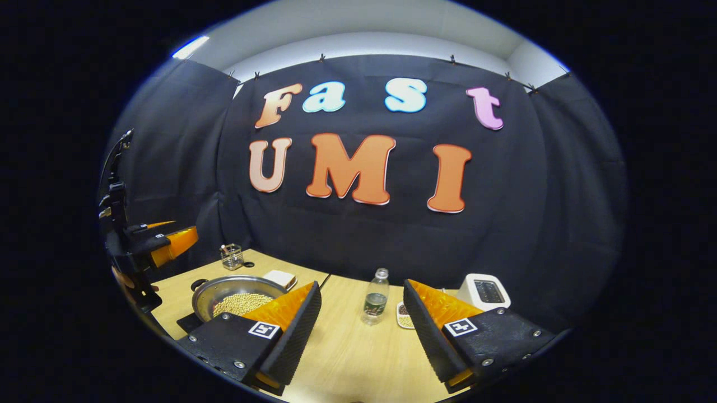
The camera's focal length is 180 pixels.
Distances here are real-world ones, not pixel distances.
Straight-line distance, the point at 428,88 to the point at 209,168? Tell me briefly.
I get 1135 mm.
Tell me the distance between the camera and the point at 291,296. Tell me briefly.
Approximately 111 mm.
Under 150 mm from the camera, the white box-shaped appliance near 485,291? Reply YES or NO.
NO.
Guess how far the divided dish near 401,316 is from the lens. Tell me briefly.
About 437 mm.
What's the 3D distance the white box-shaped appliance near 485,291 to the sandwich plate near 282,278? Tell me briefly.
Estimated: 659 mm.
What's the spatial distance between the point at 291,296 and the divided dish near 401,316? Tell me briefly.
About 481 mm.
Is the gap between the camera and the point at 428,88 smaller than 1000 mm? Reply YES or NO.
YES.
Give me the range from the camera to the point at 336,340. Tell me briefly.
The point at 336,340 sits about 337 mm away.
